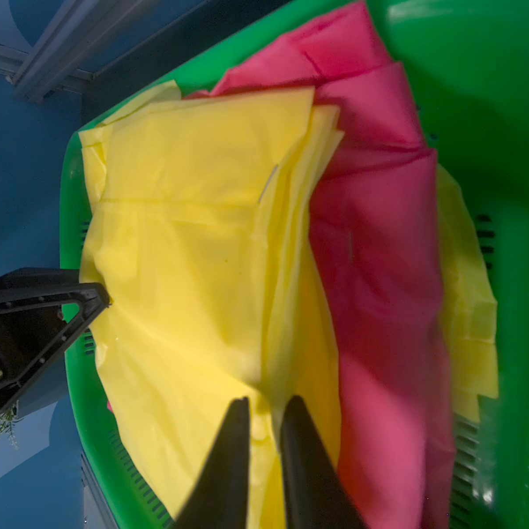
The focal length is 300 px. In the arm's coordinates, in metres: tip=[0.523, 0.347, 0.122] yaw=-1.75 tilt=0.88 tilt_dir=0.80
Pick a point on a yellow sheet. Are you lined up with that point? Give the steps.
Yellow sheet: pixel (213, 329)
Where the gripper would land if lowered straight down: (255, 426)
Offset right in the image ≈ -0.016 m
Offset up in the image ≈ 0.027 m
Image right, in the arm's axes = (cos(yaw), sin(yaw)) = (cos(-1.75), sin(-1.75)) = (-0.178, -0.984)
Image up, in the arm's axes = (-sin(yaw), cos(yaw)) = (0.984, -0.178)
Move = offset right × image right + offset up × image up = -0.016 × (-0.178, -0.984) + 0.027 × (0.984, -0.178) = (0.029, 0.011) m
New position = tip + move = (0.523, 0.347) + (0.029, 0.011) = (0.552, 0.358) m
Distance to move = √(0.029² + 0.011²) = 0.031 m
Lined up (within 0.02 m)? 0.031 ≥ 0.02, so no
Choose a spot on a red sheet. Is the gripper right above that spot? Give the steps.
Red sheet: pixel (372, 232)
Where the gripper would land if lowered straight down: (255, 426)
Offset right in the image ≈ 0.027 m
Offset up in the image ≈ 0.058 m
Image right, in the arm's axes = (cos(yaw), sin(yaw)) = (cos(-1.75), sin(-1.75)) = (-0.178, -0.984)
Image up, in the arm's axes = (-sin(yaw), cos(yaw)) = (0.984, -0.178)
Move = offset right × image right + offset up × image up = 0.027 × (-0.178, -0.984) + 0.058 × (0.984, -0.178) = (0.052, -0.037) m
New position = tip + move = (0.523, 0.347) + (0.052, -0.037) = (0.575, 0.310) m
Distance to move = √(0.052² + (-0.037)²) = 0.064 m
Lined up (within 0.02 m)? 0.064 ≥ 0.02, so no
